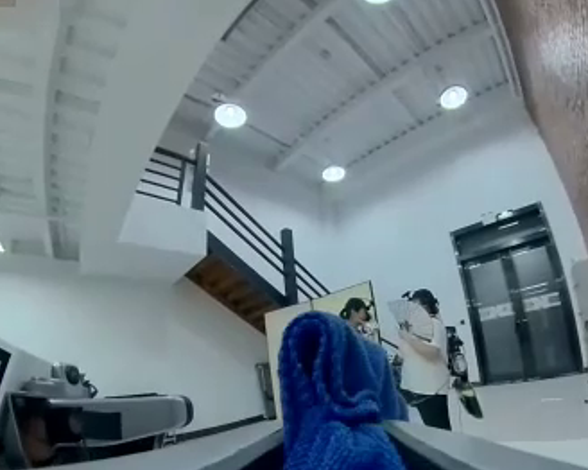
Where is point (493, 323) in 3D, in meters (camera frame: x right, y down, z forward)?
(3.827, 1.588, 4.118)

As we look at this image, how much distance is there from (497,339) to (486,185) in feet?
10.39

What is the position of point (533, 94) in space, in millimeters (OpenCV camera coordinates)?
(3836, -2638, 3403)

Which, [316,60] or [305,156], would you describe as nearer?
[316,60]

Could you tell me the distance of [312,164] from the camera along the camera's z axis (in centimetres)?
731.5

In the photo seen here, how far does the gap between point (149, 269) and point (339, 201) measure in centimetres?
533.5

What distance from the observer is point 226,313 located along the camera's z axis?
15.755 ft

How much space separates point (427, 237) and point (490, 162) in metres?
2.12

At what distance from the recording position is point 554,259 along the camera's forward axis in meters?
3.54

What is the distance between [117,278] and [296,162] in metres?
5.01

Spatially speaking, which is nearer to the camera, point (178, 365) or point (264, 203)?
point (178, 365)

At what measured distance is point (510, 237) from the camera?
426.7 centimetres

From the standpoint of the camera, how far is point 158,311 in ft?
13.16

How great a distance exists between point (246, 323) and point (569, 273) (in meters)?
6.05

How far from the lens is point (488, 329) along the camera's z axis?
4.17 meters

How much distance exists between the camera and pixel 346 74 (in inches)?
199.83

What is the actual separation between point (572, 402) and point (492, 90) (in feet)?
20.68

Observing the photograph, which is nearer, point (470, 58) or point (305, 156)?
point (470, 58)

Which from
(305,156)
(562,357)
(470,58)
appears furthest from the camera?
(305,156)

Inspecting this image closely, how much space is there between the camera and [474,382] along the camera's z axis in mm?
3951

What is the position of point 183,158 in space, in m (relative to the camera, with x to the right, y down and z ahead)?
(-1.604, -1.130, 3.963)

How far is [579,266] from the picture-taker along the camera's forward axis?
262.6 cm

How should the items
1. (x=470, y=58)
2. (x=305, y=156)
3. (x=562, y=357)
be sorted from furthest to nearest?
(x=305, y=156)
(x=470, y=58)
(x=562, y=357)
